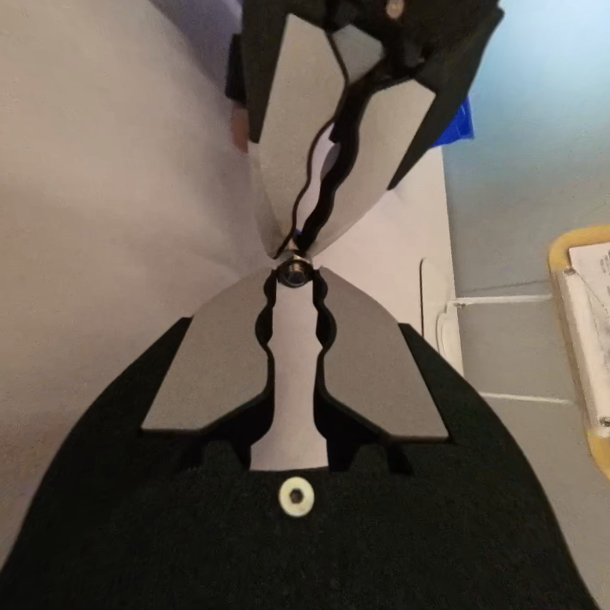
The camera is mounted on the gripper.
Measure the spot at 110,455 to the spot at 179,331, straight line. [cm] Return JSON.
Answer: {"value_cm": 3.6}
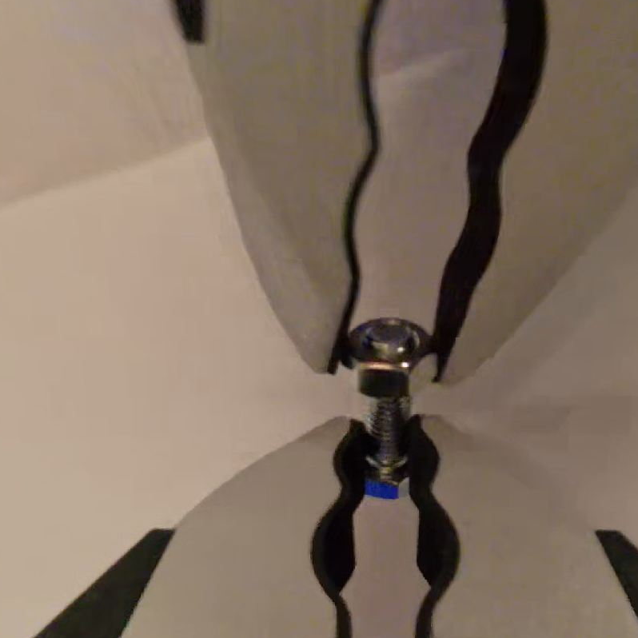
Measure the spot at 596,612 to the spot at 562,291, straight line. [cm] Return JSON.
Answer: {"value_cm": 10.4}
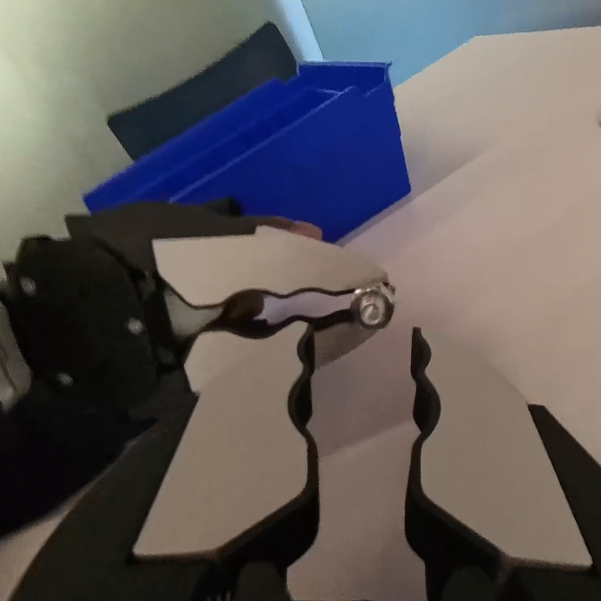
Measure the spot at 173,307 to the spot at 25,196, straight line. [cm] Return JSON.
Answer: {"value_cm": 123.2}
